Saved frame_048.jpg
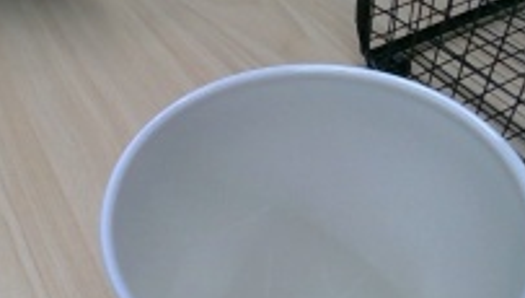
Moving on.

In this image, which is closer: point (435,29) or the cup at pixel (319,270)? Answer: the cup at pixel (319,270)
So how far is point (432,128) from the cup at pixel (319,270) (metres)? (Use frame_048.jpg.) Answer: 0.057m
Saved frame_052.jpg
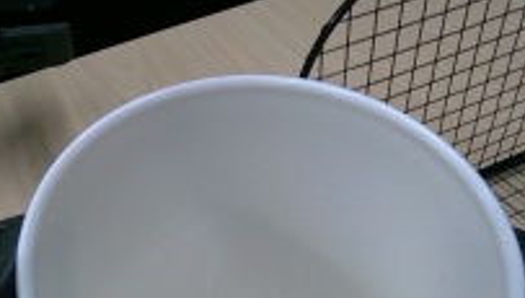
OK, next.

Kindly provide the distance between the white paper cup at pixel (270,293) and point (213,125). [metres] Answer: 0.048m
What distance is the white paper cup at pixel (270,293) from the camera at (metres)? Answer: 0.124m
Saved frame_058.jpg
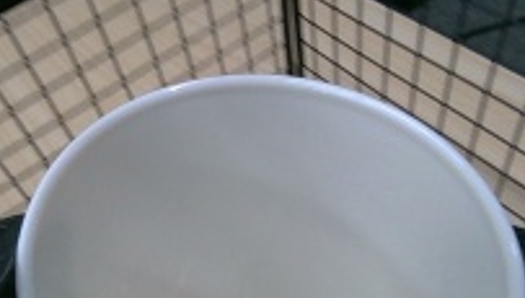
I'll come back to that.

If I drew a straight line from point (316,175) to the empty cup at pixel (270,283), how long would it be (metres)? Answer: 0.035m
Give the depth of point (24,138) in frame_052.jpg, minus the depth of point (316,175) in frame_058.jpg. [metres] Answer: 0.323m
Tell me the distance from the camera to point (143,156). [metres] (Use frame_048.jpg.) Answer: 0.109m
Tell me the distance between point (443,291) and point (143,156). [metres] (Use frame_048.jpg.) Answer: 0.073m
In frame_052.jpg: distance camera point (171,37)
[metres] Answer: 0.531m
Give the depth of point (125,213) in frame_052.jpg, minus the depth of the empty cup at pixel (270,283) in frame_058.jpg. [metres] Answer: -0.030m
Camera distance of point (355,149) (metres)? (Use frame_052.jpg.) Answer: 0.094m
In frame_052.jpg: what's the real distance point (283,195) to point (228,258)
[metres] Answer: 0.022m
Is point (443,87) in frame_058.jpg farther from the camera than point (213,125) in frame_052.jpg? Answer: yes
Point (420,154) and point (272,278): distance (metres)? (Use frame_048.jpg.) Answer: 0.057m
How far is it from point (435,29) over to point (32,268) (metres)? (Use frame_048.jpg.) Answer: 0.227m
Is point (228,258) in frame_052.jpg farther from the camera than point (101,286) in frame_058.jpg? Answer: yes
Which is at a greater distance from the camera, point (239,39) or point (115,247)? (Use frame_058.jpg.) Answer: point (239,39)
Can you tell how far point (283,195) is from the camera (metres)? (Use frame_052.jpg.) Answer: 0.104m
